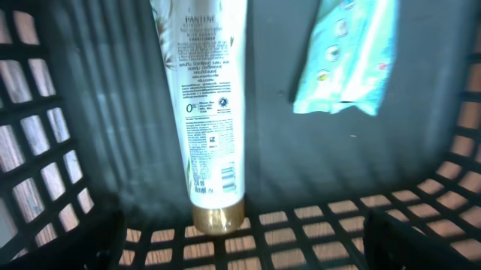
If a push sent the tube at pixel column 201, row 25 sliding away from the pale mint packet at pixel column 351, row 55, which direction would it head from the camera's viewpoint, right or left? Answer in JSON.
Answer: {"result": "left"}
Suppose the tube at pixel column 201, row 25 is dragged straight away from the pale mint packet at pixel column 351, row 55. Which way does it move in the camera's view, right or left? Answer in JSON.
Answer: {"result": "left"}
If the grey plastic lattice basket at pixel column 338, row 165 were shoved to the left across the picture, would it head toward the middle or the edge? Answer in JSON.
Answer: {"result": "the middle"}
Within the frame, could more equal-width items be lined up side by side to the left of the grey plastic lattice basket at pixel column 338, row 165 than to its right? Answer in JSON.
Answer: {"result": "yes"}
